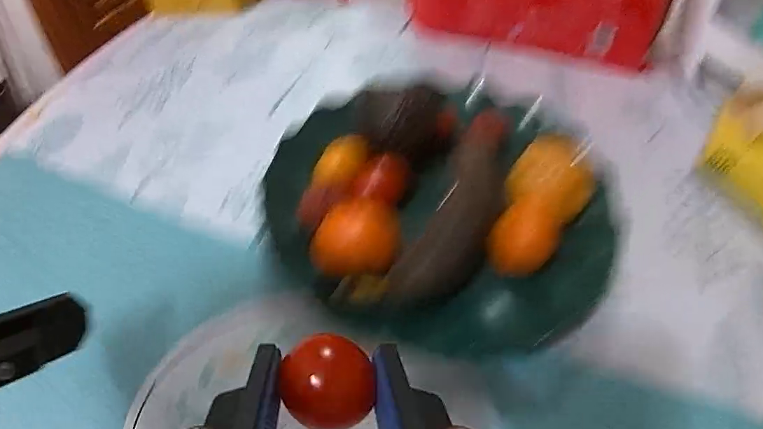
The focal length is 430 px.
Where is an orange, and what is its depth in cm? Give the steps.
Location: (357, 238)
Edges: (312, 241), (400, 233)
Apparent size = sqrt((400 - 312)^2 + (241 - 233)^2) = 88 px
Real size ≈ 4.9 cm
Distance from the camera = focal length * real size / apparent size = 430 * 4.9 / 88 = 23.9 cm
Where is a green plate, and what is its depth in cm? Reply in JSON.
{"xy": [497, 314], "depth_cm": 22.1}
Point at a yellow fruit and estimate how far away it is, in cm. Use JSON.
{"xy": [547, 172], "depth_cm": 22.8}
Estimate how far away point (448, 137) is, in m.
0.300
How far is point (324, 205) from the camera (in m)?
0.257
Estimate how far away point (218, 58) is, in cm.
45.2
